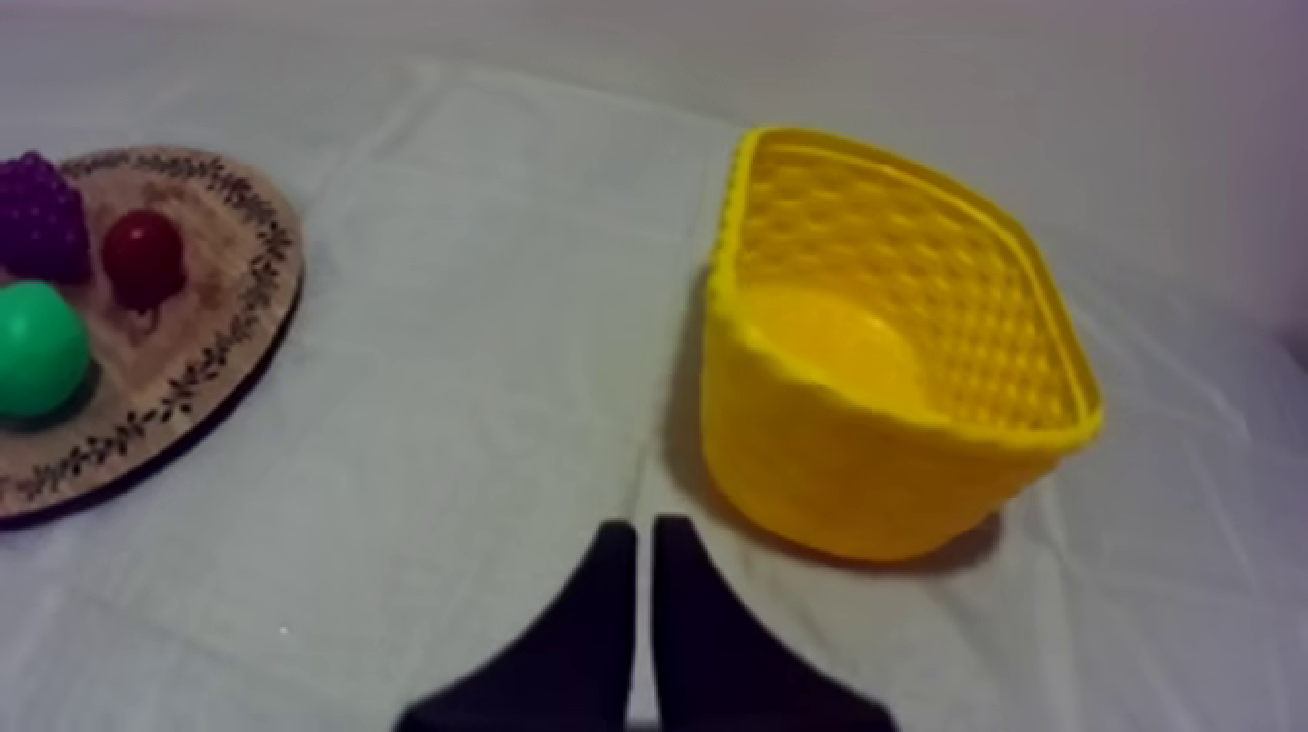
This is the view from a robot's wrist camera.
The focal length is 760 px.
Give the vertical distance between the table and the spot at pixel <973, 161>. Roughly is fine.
Its height is 40 millimetres.
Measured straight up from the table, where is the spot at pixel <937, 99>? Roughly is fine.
It's 80 millimetres up.
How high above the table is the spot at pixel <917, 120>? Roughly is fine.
Its height is 56 millimetres.
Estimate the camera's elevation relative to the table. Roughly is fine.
The camera is at 267 millimetres.
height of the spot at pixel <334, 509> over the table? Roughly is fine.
It's 0 millimetres up.
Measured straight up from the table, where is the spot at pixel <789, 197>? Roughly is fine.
Its height is 65 millimetres.
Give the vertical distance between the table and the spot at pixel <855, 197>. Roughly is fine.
It's 73 millimetres up.
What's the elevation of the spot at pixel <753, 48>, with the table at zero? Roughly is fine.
It's 70 millimetres up.
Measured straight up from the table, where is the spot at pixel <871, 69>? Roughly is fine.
It's 85 millimetres up.
